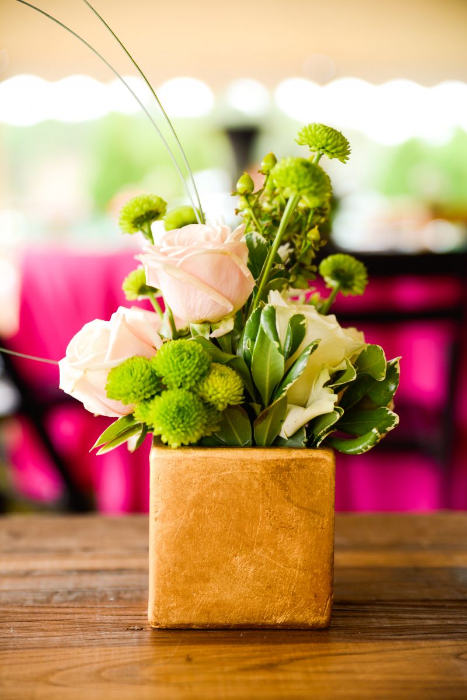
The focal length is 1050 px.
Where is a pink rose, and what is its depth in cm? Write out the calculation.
Pixel: (201, 271)
Edges: (140, 256), (252, 287)
Apparent span = √((252 − 140)² + (287 − 256)²) = 116 px
Real span ≈ 6.1 cm
Distance = focal length × real span ÷ apparent span = 1050 × 6.1 ÷ 116 = 55.2 cm
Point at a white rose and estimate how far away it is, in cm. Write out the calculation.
Pixel: (317, 363)
Edges: (307, 421), (314, 308)
Apparent span = √((314 − 307)² + (421 − 308)²) = 113 px
Real span ≈ 6.4 cm
Distance = focal length × real span ÷ apparent span = 1050 × 6.4 ÷ 113 = 59.5 cm
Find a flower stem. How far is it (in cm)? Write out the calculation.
Pixel: (275, 246)
Edges: (251, 311), (294, 194)
Apparent span = √((294 − 251)² + (311 − 194)²) = 125 px
Real span ≈ 6.7 cm
Distance = focal length × real span ÷ apparent span = 1050 × 6.7 ÷ 125 = 56.3 cm
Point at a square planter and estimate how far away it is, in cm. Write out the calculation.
Pixel: (240, 537)
Edges: (149, 548), (333, 527)
Apparent span = √((333 − 149)² + (548 − 527)²) = 185 px
Real span ≈ 10.3 cm
Distance = focal length × real span ÷ apparent span = 1050 × 10.3 ÷ 185 = 58.5 cm
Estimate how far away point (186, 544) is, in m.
0.587
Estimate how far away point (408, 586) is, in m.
0.672
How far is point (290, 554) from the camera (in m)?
0.590
